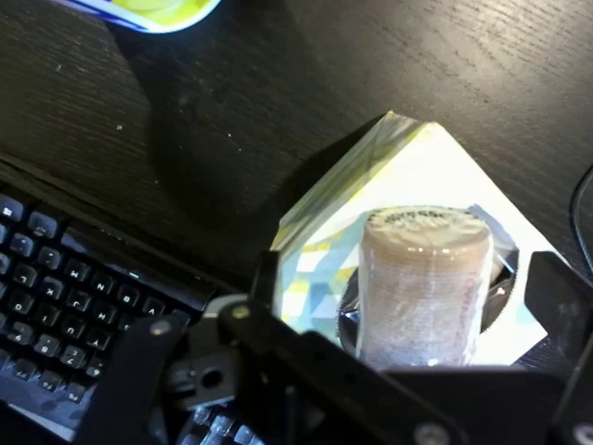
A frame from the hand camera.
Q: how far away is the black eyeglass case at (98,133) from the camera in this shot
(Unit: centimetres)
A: not in this picture
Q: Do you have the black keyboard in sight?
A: yes
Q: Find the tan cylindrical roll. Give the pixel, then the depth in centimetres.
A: (424,290), 15.5 cm
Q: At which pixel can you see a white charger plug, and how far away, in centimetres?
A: can't see any white charger plug
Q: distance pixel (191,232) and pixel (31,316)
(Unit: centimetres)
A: about 12.2 cm
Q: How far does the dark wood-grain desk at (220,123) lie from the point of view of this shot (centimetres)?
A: about 31.7 cm
